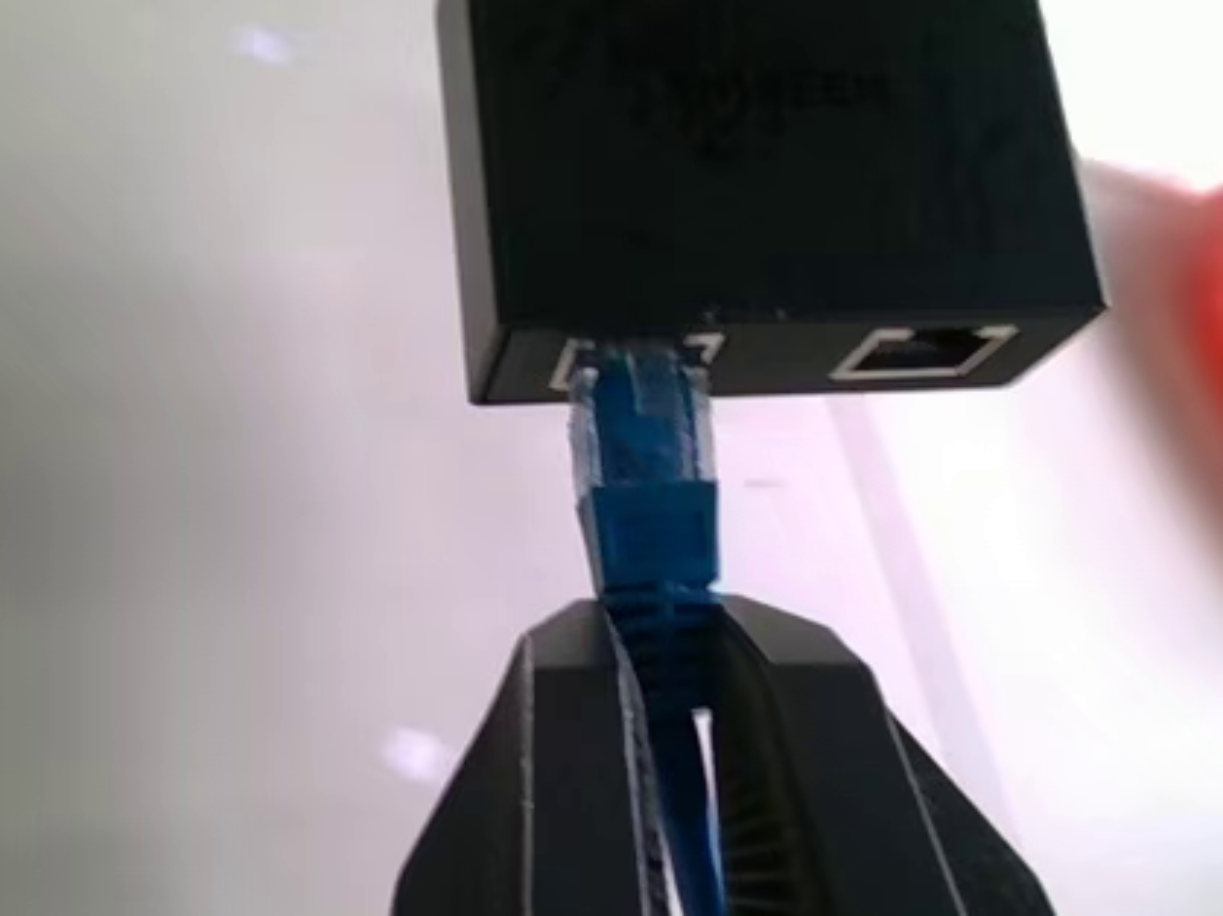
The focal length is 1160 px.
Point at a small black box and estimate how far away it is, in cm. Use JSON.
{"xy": [757, 121], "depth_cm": 9.6}
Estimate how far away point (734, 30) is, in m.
0.10
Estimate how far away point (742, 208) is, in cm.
9.5
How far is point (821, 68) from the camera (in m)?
0.10
